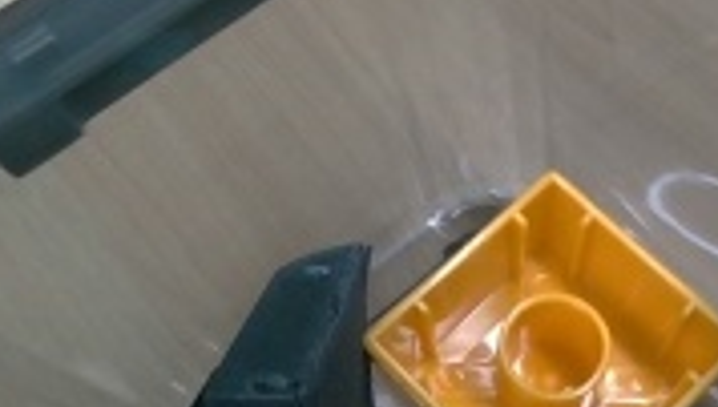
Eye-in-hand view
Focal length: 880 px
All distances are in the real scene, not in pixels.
the spot at <457, 243> → the spot at <272, 203> length: 2.4in
depth margin the spot at <615, 130> over the spot at <679, 66>: 1.4in
est. distance the spot at <615, 130> to the spot at <235, 296>: 4.5in
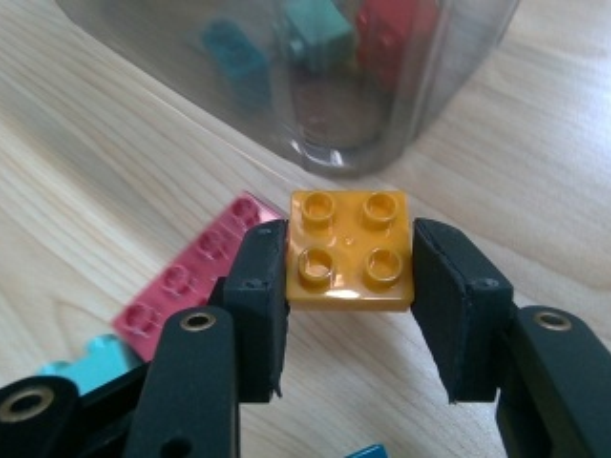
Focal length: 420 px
the spot at <449, 319> → the spot at <296, 247> length: 1.7in
depth margin the spot at <176, 42> over the spot at <449, 319>: 4.9in
est. distance the spot at <84, 403> to the spot at <220, 193>: 4.3in
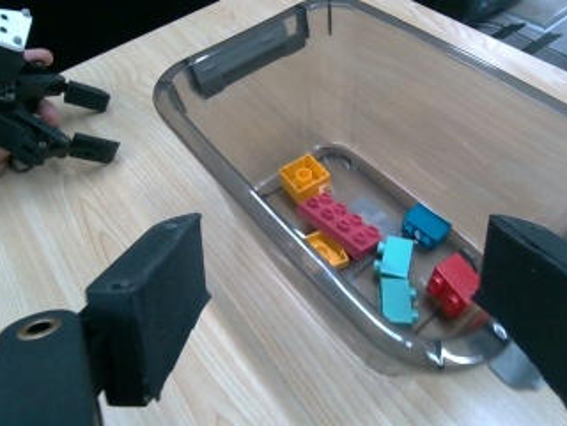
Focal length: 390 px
the spot at <555, 336> → the spot at <73, 148> length: 15.0in
depth margin the spot at <73, 148> over the spot at <551, 307>: 11.2in
est. distance the spot at <257, 402> to the spot at <261, 224>: 5.5in
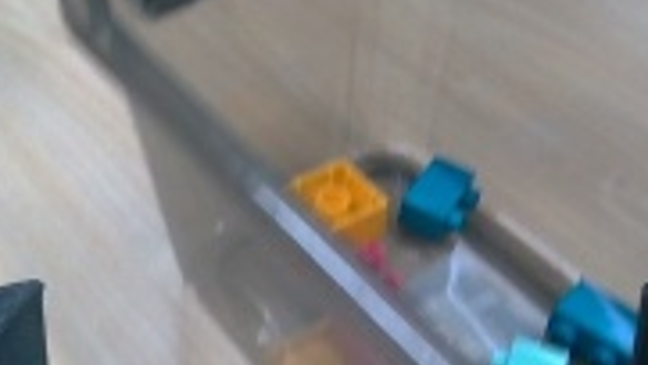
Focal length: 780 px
the spot at <485, 273> → the spot at <560, 341> length: 1.7in
depth margin the spot at <402, 177> over the spot at <560, 341>: 2.8in
est. distance the spot at <216, 84> to the spot at <606, 252>: 6.4in
